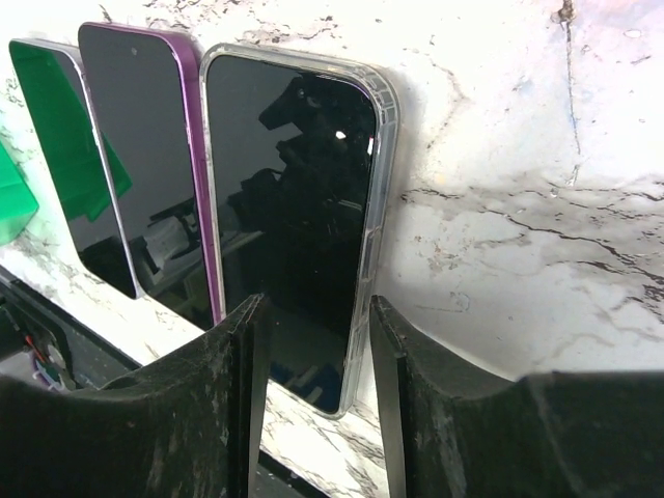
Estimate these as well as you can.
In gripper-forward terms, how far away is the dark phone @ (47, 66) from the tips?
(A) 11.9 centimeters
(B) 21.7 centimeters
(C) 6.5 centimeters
A
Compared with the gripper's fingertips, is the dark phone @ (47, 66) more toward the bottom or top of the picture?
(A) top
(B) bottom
A
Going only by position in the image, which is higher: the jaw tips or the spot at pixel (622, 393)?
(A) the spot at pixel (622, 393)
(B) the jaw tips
B
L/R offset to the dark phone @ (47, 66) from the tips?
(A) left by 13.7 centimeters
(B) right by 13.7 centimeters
A
